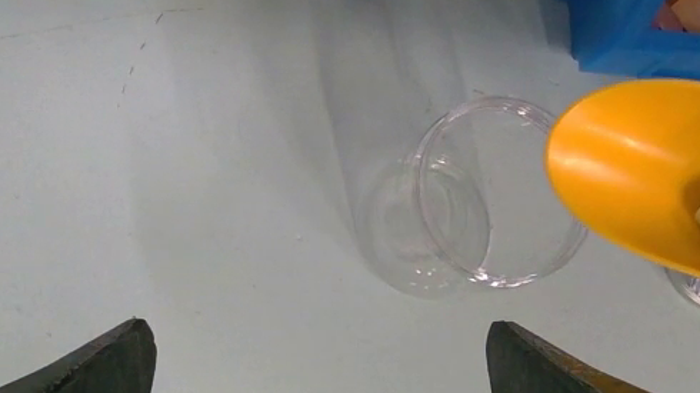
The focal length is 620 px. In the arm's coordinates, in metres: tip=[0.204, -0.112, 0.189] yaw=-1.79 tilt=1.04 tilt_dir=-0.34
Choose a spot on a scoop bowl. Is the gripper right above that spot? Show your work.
Scoop bowl: pixel (650, 155)
Going straight down, the gripper lands at: (246, 343)
Gap right in the picture ≈ 0.124 m
Gap up in the picture ≈ 0.064 m
Picture right, in the arm's axes = (cos(yaw), sin(yaw)) = (cos(-1.79), sin(-1.79)) = (-0.217, -0.976)
Picture up, in the arm's axes = (-sin(yaw), cos(yaw)) = (0.976, -0.217)
Move = gap right · picture right + gap up · picture up = 0.124 · (-0.217, -0.976) + 0.064 · (0.976, -0.217) = (0.036, -0.135) m
Target = tip + move = (0.204, -0.112) + (0.036, -0.135) = (0.240, -0.247) m
Length of the move = √(0.036² + (-0.135)²) = 0.140 m
Lined up (within 0.02 m)? 0.140 ≥ 0.02, so no
